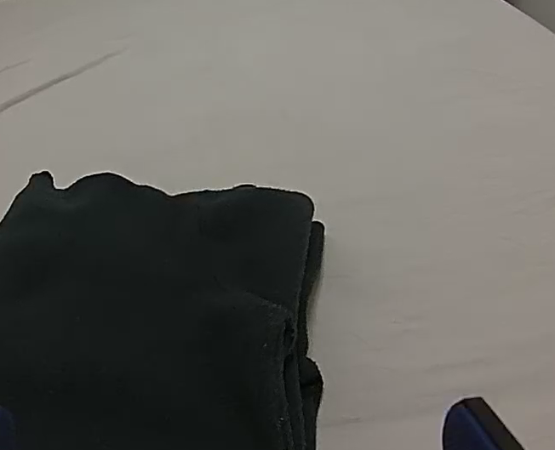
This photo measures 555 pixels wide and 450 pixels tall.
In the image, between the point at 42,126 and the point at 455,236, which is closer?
the point at 455,236

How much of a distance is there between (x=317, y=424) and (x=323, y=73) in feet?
1.657

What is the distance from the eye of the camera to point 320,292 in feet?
1.183

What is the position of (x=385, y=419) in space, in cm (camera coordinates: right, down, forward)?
(6.2, 10.8, 27.6)

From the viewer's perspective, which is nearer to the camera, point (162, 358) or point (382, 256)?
point (162, 358)

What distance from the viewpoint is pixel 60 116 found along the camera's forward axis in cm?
67.1

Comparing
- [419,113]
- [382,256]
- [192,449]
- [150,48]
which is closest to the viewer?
[192,449]

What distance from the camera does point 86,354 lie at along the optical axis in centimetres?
27.4

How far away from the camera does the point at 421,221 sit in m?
0.416

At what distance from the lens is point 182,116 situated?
2.021 ft

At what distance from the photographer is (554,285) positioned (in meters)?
0.344

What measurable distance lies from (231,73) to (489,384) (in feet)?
1.803

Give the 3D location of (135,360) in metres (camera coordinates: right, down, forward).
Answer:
(-0.075, 0.072, 0.266)

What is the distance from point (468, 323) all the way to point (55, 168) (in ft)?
1.510

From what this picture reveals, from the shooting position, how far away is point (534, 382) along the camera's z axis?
0.929 feet

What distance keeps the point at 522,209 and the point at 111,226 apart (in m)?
0.333

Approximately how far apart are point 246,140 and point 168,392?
1.132ft

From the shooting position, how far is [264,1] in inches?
40.34

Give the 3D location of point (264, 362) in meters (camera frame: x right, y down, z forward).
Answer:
(-0.006, 0.066, 0.244)

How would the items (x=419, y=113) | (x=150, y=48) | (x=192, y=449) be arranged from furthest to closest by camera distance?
(x=150, y=48) → (x=419, y=113) → (x=192, y=449)

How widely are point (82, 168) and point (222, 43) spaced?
384 millimetres

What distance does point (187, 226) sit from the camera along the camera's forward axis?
1.118 ft

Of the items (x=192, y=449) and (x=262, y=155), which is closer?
(x=192, y=449)
